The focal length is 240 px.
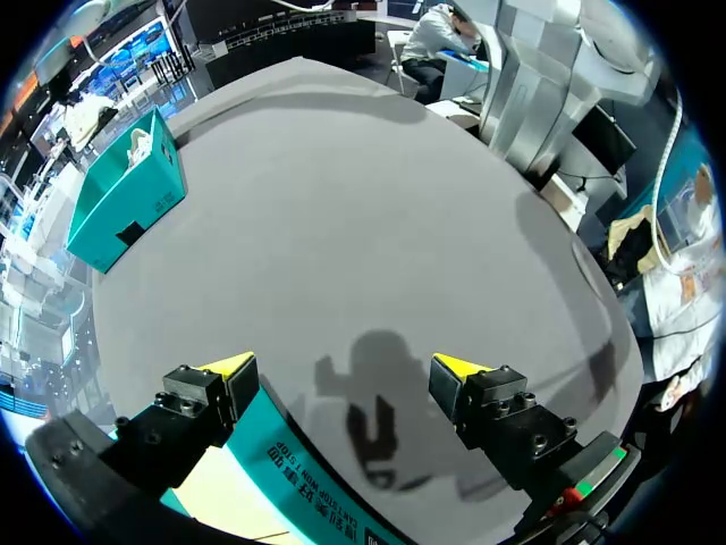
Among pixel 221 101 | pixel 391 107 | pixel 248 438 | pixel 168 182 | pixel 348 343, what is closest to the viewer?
pixel 248 438

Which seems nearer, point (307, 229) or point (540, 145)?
point (307, 229)

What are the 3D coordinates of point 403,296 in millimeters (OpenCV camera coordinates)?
(63, 33, 310)

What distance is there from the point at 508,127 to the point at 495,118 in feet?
0.31

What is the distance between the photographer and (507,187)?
15.15 inches

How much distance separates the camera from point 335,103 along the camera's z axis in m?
0.50

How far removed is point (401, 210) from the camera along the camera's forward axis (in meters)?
0.36

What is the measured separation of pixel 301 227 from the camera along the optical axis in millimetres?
355

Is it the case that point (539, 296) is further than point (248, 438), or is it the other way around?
point (539, 296)

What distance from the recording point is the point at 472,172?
39.9 centimetres

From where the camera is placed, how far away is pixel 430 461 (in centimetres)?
22.3

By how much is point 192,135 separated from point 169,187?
30.2 cm

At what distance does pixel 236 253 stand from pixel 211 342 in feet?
0.46

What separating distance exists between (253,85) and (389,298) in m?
0.87

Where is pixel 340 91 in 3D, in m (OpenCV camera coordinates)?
(-0.041, -0.507, 0.536)

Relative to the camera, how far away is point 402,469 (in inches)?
8.69

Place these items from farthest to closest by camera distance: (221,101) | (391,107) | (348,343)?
(221,101)
(391,107)
(348,343)

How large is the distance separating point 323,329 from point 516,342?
0.895ft

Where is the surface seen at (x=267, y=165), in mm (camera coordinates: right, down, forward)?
(-173, -209, 417)

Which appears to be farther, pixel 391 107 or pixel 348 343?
pixel 391 107

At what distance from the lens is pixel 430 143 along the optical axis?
1.415 feet

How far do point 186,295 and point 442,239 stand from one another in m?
0.41

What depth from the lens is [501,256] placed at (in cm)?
32.9
